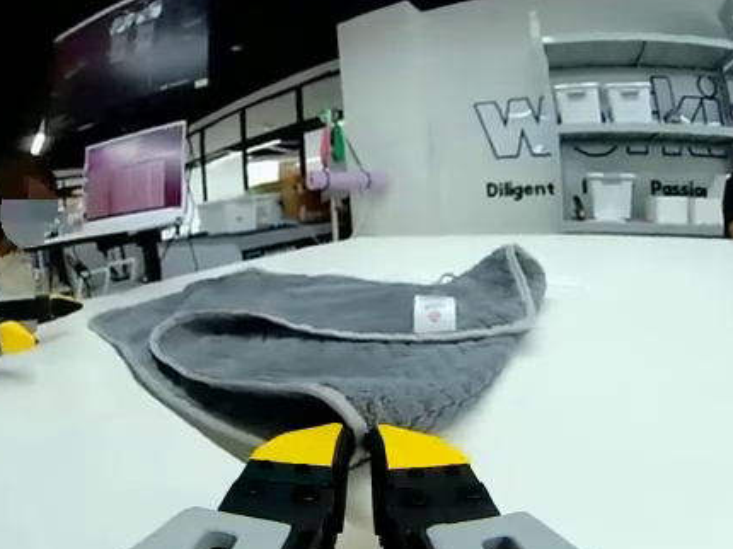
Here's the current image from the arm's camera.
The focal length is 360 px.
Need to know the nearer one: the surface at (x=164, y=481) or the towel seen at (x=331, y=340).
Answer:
The surface at (x=164, y=481)
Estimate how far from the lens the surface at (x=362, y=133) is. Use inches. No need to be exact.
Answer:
Around 111 in
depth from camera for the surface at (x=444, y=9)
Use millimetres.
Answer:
Around 2404 mm
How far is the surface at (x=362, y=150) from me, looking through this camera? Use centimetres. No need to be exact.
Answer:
Around 286 cm
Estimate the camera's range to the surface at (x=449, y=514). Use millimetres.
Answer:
Around 66 mm
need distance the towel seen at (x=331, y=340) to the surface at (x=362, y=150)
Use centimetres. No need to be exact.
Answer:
Around 279 cm
